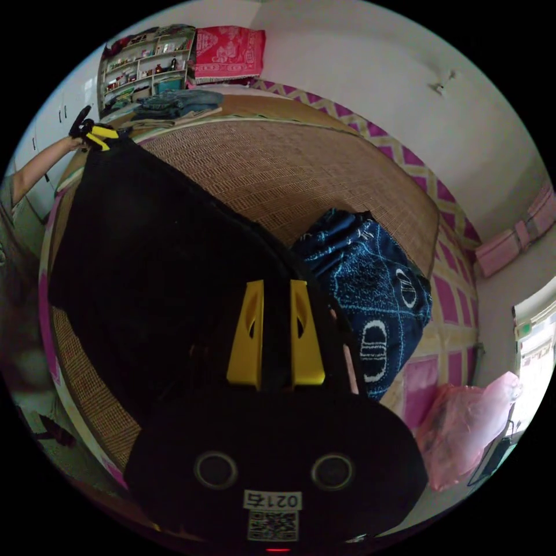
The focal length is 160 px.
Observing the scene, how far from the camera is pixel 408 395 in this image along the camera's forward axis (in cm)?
22.5

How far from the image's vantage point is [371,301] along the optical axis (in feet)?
0.664

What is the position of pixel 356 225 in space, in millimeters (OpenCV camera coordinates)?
(130, -95, 251)

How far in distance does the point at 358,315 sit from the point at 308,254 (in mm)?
103

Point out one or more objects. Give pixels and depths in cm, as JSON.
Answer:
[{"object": "woven mat", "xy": [278, 174], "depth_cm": 36.4}, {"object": "blue towel", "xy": [370, 289], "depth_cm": 21.1}]

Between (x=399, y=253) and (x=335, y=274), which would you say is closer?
(x=335, y=274)

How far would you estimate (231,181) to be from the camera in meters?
0.309

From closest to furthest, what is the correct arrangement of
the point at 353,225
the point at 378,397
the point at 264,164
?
the point at 378,397
the point at 353,225
the point at 264,164

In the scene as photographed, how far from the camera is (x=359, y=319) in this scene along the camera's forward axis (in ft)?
0.633

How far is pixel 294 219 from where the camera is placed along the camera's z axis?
310 millimetres

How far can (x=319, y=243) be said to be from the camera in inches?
8.68

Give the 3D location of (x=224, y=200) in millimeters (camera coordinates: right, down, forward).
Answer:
(-105, -154, 280)

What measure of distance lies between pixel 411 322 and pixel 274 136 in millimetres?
699

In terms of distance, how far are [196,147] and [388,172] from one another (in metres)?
0.971

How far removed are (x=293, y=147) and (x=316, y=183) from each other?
0.214 metres

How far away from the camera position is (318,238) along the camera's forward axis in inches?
8.79

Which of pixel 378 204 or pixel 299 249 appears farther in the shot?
pixel 378 204

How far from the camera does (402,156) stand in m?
0.861
